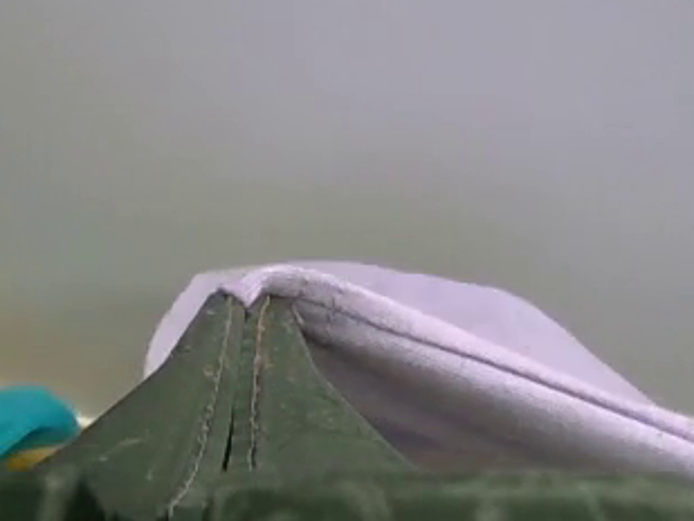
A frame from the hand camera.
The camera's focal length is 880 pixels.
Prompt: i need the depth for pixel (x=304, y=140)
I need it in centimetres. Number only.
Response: 61.7

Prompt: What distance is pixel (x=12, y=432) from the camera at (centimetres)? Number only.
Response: 59.1

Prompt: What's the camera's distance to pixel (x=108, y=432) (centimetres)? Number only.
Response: 8.6

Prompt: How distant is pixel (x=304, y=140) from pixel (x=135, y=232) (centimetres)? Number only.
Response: 14.8

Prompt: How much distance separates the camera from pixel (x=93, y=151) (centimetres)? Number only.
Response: 60.4

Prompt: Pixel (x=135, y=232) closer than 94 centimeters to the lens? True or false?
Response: True

